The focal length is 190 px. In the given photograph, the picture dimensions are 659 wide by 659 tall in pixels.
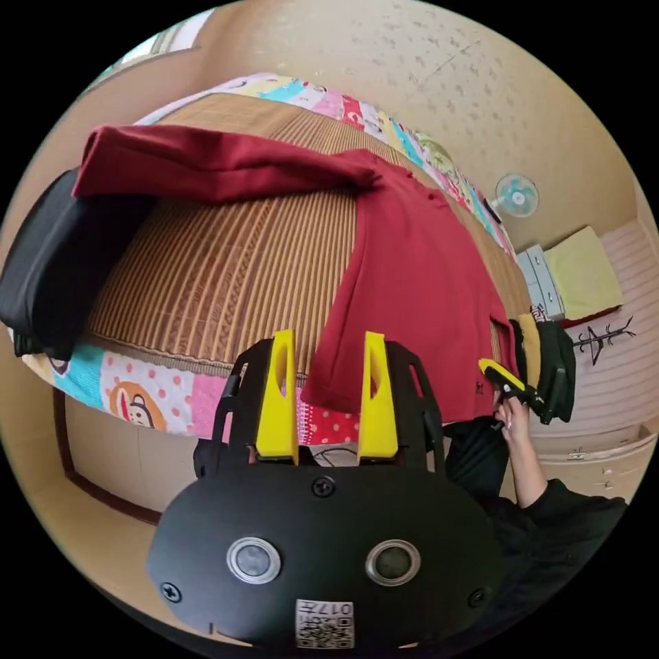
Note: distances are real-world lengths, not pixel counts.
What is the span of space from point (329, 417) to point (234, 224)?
29.1cm

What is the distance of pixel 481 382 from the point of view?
1.215 ft

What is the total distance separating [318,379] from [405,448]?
0.163 metres

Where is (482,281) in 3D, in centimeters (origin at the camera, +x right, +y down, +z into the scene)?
(47.0, -17.3, 48.8)

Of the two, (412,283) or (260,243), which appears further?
(412,283)

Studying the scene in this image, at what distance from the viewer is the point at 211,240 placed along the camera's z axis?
20.9 centimetres

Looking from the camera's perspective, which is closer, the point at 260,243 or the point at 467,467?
the point at 260,243

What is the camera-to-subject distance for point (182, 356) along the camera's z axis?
170 mm

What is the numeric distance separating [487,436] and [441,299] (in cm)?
52.6

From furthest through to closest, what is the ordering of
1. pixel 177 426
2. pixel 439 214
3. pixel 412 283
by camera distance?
pixel 439 214
pixel 412 283
pixel 177 426

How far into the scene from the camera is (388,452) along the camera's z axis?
0.202 feet

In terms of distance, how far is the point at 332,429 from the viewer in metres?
0.225

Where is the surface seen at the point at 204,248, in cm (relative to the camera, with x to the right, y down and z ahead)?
(-16.7, -11.3, 20.3)

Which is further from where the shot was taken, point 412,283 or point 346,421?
point 412,283

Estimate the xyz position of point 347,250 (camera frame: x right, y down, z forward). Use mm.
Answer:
(22, -140, 299)

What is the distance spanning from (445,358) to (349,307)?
215 mm

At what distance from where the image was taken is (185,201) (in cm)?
19.7

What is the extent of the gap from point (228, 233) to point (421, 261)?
1.149 feet

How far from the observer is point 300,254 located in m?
0.260

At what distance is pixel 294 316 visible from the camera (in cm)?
23.2

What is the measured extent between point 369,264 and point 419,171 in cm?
74.1

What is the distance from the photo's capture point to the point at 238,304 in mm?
209

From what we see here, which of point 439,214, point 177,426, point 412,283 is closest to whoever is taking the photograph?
point 177,426
